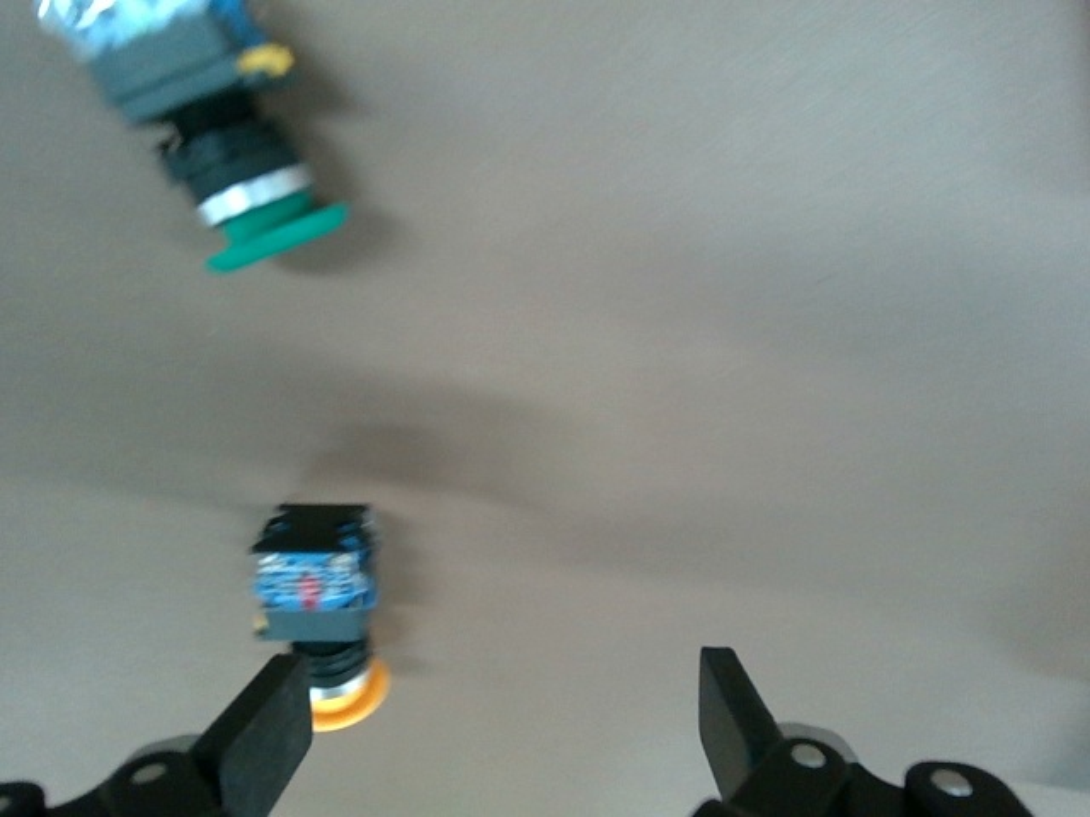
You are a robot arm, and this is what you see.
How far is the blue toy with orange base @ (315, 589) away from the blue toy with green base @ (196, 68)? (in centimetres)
15.3 cm.
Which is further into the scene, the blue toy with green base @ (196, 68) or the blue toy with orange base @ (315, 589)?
The blue toy with orange base.
